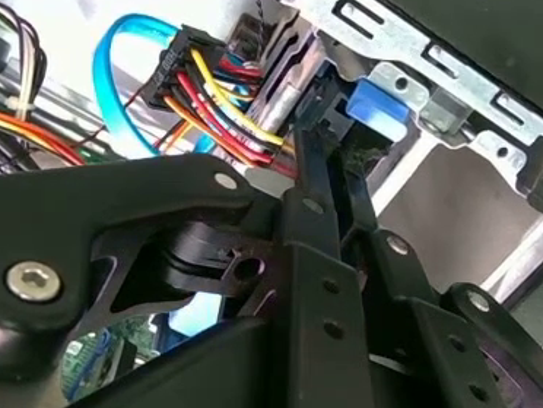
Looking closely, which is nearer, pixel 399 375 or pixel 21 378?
pixel 21 378

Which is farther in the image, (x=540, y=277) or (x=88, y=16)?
(x=88, y=16)

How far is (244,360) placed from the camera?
0.080 meters

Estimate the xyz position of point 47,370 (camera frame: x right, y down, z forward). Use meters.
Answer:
(-0.028, 0.021, 0.071)

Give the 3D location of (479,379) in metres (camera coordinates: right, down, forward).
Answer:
(0.031, 0.026, 0.085)

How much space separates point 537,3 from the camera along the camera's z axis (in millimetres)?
128

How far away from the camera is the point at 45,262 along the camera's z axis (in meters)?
0.074

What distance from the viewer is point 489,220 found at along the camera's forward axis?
0.206 metres

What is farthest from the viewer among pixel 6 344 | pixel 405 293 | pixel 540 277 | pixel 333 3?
pixel 540 277

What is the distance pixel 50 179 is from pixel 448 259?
6.81 inches

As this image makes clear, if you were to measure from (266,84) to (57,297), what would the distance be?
0.146 metres

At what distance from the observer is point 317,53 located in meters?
0.163

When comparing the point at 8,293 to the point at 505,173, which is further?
the point at 505,173

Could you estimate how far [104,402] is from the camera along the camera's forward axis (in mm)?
65

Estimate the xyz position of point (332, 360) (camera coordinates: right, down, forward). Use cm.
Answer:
(0.8, 2.1, 7.7)

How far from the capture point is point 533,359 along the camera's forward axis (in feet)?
0.342

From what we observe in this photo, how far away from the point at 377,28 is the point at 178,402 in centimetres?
9.8

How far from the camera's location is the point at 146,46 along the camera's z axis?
0.304 m

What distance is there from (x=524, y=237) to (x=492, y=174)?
0.209 ft

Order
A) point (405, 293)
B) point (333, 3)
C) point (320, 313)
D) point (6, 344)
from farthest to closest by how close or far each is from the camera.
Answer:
point (333, 3) → point (405, 293) → point (320, 313) → point (6, 344)

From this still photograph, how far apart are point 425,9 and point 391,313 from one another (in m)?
0.069

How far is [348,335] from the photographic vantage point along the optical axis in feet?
0.275
